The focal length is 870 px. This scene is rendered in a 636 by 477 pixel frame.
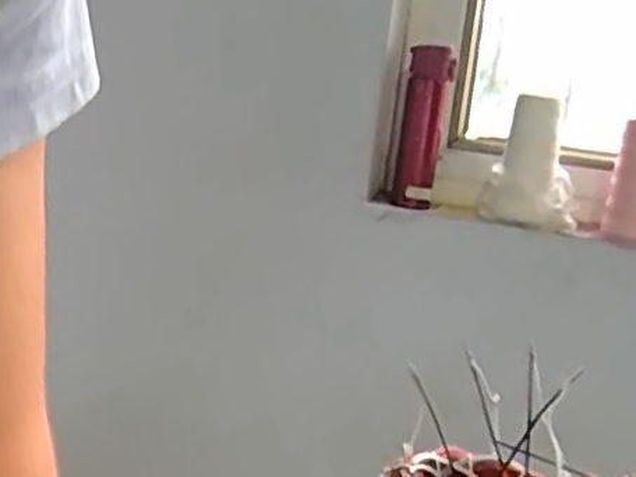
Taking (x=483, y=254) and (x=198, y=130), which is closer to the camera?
(x=198, y=130)

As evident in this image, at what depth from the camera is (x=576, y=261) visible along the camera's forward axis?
3.576ft

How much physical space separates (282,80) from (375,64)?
0.402 feet

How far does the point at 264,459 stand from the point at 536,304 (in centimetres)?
40.2

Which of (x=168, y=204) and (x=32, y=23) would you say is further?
(x=168, y=204)

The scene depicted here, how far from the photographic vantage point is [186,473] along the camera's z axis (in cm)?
109.5

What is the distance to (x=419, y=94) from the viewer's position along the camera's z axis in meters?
1.129

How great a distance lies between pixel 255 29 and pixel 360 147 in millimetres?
203

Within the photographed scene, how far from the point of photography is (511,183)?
3.584ft

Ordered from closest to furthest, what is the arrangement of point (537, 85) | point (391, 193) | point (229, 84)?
point (229, 84), point (391, 193), point (537, 85)

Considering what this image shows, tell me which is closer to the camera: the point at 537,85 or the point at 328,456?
the point at 328,456

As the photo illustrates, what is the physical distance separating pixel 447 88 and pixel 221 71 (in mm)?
307

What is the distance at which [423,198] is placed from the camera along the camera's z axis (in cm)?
114.2

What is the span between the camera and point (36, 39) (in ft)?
0.836

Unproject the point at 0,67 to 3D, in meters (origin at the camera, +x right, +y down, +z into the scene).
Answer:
(-0.089, -0.048, 0.247)

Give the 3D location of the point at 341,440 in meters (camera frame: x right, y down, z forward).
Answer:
(0.029, 0.251, 1.082)

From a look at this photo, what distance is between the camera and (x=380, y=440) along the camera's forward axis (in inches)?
41.91

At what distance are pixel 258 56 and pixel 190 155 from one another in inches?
5.65

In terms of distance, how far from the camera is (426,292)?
47.99 inches

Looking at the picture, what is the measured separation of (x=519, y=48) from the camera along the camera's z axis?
141.9cm

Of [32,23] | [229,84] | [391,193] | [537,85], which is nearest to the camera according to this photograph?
[32,23]

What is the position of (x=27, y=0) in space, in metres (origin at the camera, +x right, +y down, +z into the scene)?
(-0.081, -0.067, 0.246)

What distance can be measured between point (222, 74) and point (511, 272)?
47.2 cm
